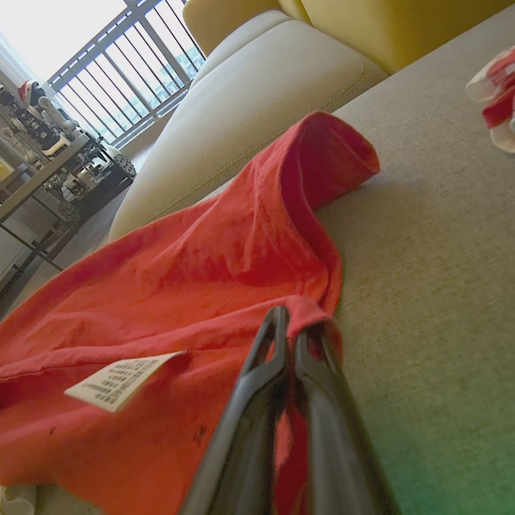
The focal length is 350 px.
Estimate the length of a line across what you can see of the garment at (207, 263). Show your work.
Physical size ≈ 22.3 cm
Opposite edges: (33, 483), (327, 114)
Size in the image = sqrt((327 - 33)^2 + (483 - 114)^2) = 472 px
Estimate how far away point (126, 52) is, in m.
3.280
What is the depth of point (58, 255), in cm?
233.5
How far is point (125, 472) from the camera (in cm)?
14.0
